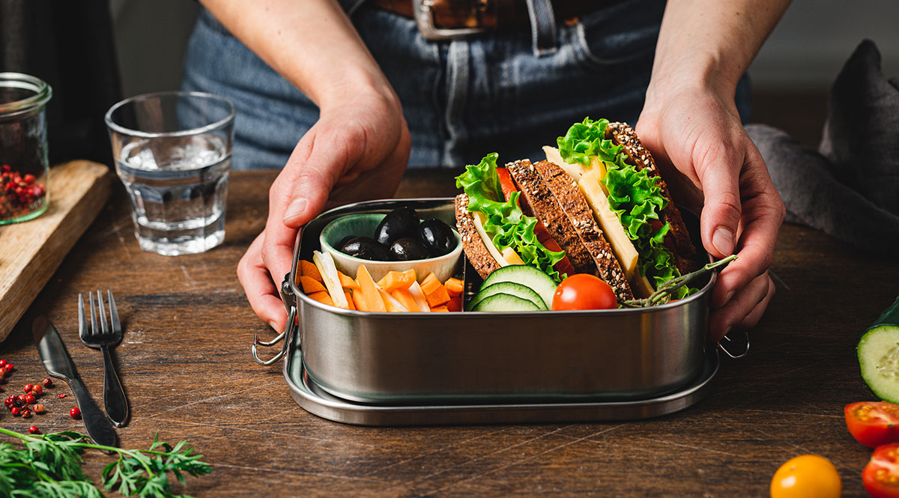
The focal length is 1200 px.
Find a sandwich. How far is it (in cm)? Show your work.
Location: (578, 213)
Endpoints: (455, 198), (686, 229)
Apparent size = √((686 − 455)² + (229 − 198)²) = 233 px
Real size ≈ 10.8 cm
Distance = focal length × real size ÷ apparent size = 1200 × 10.8 ÷ 233 = 55.6 cm
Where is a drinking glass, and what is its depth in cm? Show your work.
Location: (174, 167)
Endpoints: (165, 92), (183, 254)
Apparent size = √((183 − 165)² + (254 − 92)²) = 163 px
Real size ≈ 9.0 cm
Distance = focal length × real size ÷ apparent size = 1200 × 9.0 ÷ 163 = 66.3 cm
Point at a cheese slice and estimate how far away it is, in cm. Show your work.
Location: (604, 216)
Endpoints: (548, 146), (647, 296)
Apparent size = √((647 − 548)² + (296 − 146)²) = 180 px
Real size ≈ 8.4 cm
Distance = focal length × real size ÷ apparent size = 1200 × 8.4 ÷ 180 = 56.0 cm
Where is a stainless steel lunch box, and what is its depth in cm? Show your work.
Location: (491, 342)
Endpoints: (268, 342), (703, 360)
Apparent size = √((703 − 268)² + (360 − 342)²) = 435 px
Real size ≈ 17.9 cm
Distance = focal length × real size ÷ apparent size = 1200 × 17.9 ÷ 435 = 49.4 cm
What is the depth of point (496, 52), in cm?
72.8
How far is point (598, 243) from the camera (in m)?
0.55
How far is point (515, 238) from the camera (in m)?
0.55
